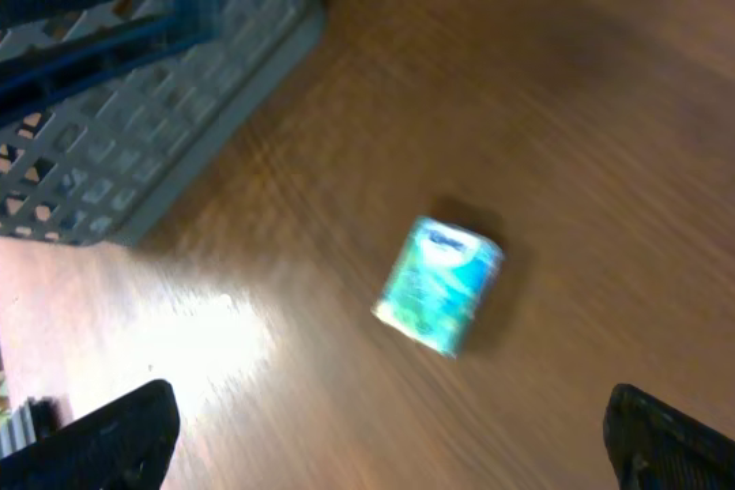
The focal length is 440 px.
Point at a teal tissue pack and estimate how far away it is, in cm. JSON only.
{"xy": [449, 260], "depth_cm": 27.9}
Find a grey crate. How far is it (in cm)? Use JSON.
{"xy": [74, 177], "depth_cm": 35.2}
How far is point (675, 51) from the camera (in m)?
0.28
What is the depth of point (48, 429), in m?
0.42
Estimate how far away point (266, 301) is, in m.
0.36
